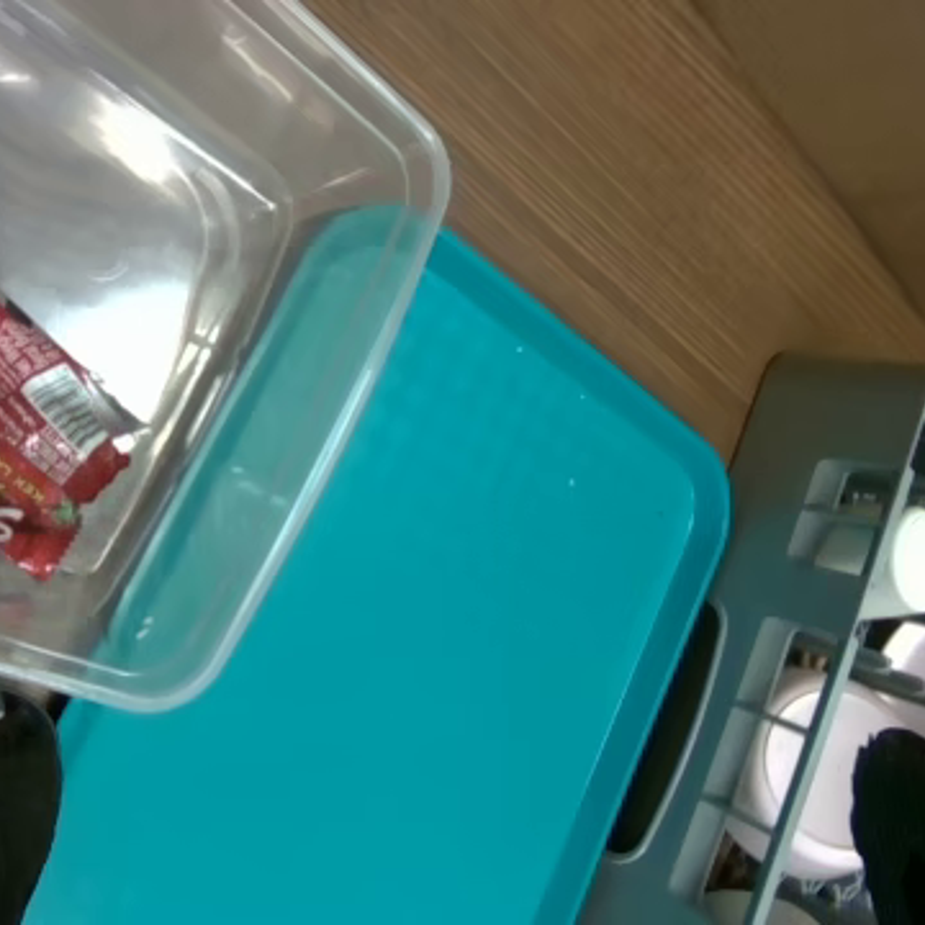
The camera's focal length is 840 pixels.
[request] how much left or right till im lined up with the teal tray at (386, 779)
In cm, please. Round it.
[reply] 3 centimeters left.
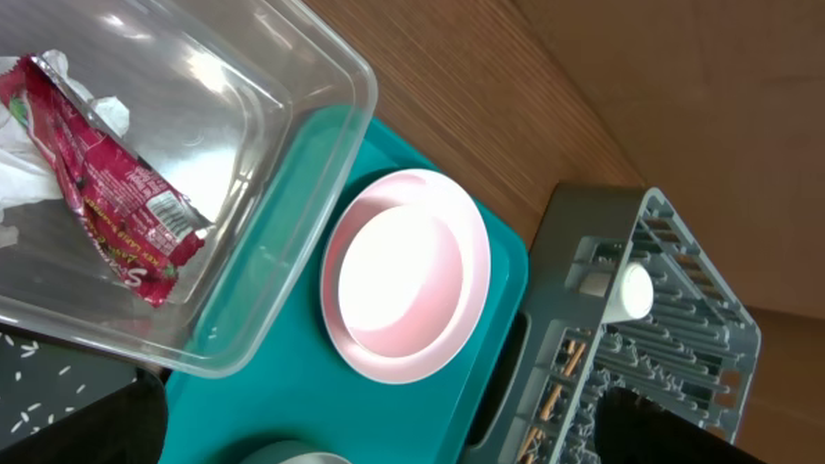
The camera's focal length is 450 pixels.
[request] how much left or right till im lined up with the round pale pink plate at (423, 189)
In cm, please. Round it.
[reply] 3 centimeters right.
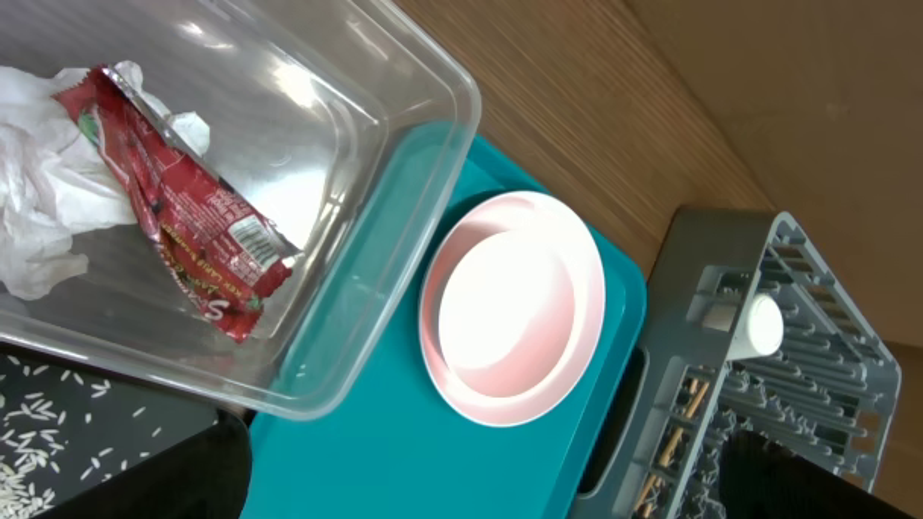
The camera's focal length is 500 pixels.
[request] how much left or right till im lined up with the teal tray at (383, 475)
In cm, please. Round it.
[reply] 8 centimeters left.
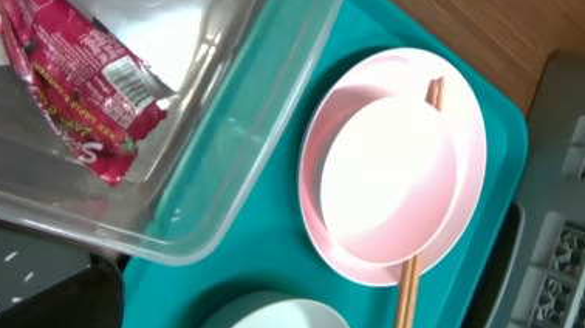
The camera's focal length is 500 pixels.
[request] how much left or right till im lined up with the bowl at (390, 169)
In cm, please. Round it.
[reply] 2 centimeters right.
